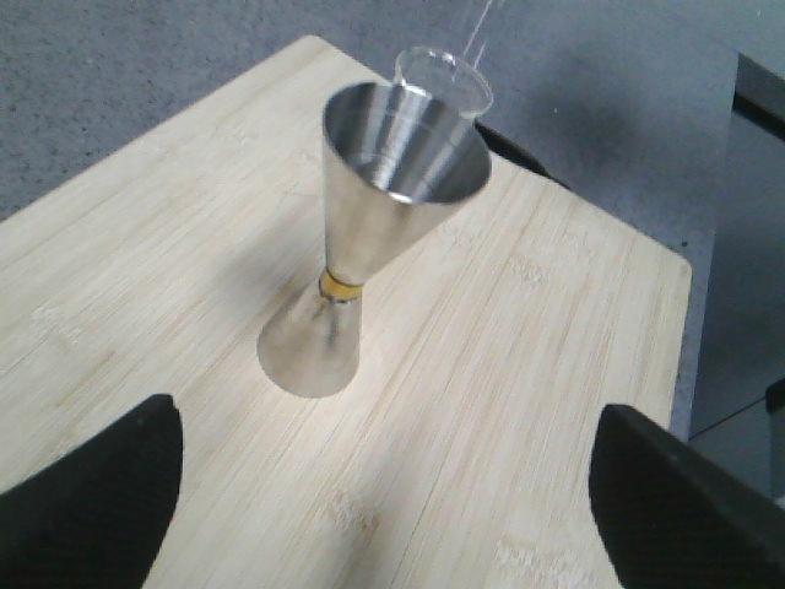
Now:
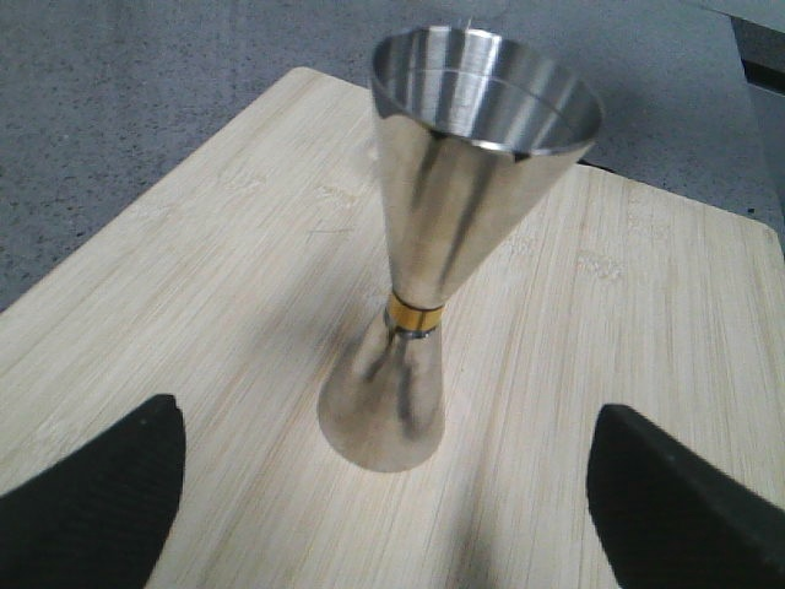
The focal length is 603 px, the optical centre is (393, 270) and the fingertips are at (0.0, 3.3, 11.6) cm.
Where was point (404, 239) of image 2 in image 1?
[336, 235]
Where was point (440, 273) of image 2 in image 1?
[361, 263]
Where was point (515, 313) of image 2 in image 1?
[441, 294]
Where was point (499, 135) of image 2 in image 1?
[422, 168]
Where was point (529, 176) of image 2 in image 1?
[423, 216]
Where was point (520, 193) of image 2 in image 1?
[417, 225]
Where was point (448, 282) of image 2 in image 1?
[367, 270]
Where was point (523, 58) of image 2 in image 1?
[448, 115]
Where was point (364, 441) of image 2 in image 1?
[289, 370]
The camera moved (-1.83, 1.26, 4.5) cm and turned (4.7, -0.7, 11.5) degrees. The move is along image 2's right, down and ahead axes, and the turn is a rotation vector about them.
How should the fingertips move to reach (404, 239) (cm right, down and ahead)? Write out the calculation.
In image 1: (336, 235)
Lens distortion: small
With the camera's turn undone = (336, 235) rotated by (-4.7, 0.7, -11.5) degrees = (343, 295)
Disparity in x = 343 - 404 = -61 px
Pixels from centre = 343 - 393 = -50 px
Depth = (focal length * move right - pixels from centre * move ahead) / disparity = (603 * (-1.83) - (-50) * 4.5) / (-61) = (-1103.49 - (-225)) / (-61) = -878.49 / (-61) = 14.4 cm
Right of the camera = (x - centre x) * depth / focal length = (404 - 393) * 14.4 / 603 = 0.3 cm
Down from the camera = (y - centre y) * depth / focal length = (239 - 270) * 14.4 / 603 = -0.7 cm
From the fingertips = (right, down, depth) - fingertips = (0.3, -0.7, 14.4) - (0.0, 3.3, 11.6) = (0.3, -4.0, 2.8) cm
Would the fingertips close on that exact spot? no
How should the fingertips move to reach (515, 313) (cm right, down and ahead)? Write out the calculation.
In image 1: (441, 294)
Lens distortion: small
With the camera's turn undone = (441, 294) rotated by (-4.7, 0.7, -11.5) degrees = (458, 333)
Disparity in x = 458 - 515 = -57 px
Pixels from centre = 458 - 393 = 65 px
Depth = (focal length * move right - pixels from centre * move ahead) / disparity = (603 * (-1.83) - 65 * 4.5) / (-57) = (-1103.49 - 292.5) / (-57) = -1395.99 / (-57) = 24.5 cm
Right of the camera = (x - centre x) * depth / focal length = (515 - 393) * 24.5 / 603 = 5.0 cm
Down from the camera = (y - centre y) * depth / focal length = (313 - 270) * 24.5 / 603 = 1.7 cm
From the fingertips = (right, down, depth) - fingertips = (5.0, 1.7, 24.5) - (0.0, 3.3, 11.6) = (5.0, -1.6, 12.9) cm
Would the fingertips close on that exact spot? no
